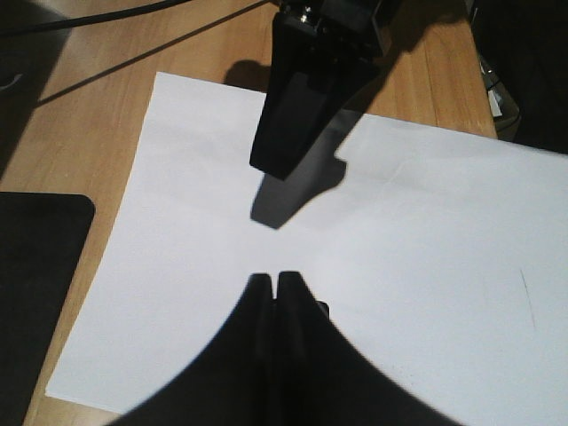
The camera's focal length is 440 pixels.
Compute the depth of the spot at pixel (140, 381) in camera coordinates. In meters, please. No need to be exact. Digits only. 0.26
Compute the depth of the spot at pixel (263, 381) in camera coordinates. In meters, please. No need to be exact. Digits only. 0.07
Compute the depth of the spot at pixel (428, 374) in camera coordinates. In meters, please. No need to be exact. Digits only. 0.24
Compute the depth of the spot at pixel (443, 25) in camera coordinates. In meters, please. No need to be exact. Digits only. 0.38
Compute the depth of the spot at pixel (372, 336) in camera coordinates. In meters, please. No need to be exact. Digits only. 0.26
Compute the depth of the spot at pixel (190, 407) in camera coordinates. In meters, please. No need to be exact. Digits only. 0.06
